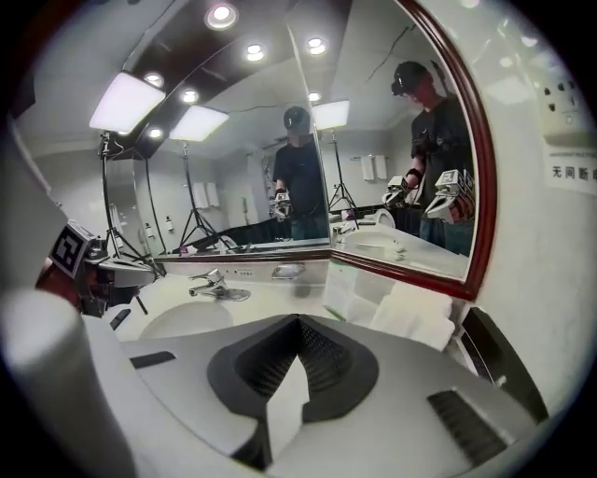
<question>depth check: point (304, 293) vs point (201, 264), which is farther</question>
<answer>point (201, 264)</answer>
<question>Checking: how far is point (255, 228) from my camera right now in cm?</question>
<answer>215.5</answer>
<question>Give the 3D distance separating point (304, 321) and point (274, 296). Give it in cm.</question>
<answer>41.3</answer>
